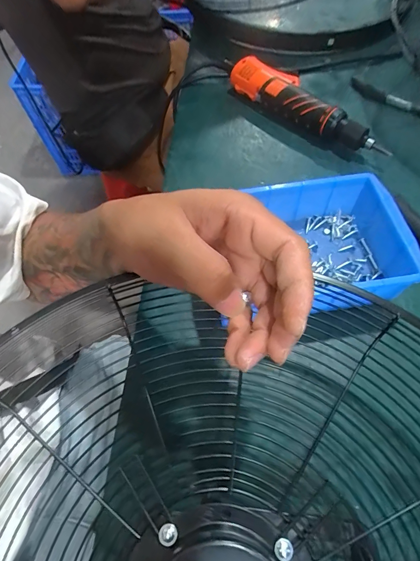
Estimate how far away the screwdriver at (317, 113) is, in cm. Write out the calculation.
Edges: (231, 69), (390, 154)
Actual size across the view: about 25.2 cm
Size in the image = sqrt((390 - 231)^2 + (154 - 69)^2) = 180 px
Focal length: about 340 px
Depth = focal length * actual size / size in the image = 340 * 25.2 / 180 = 47.6 cm
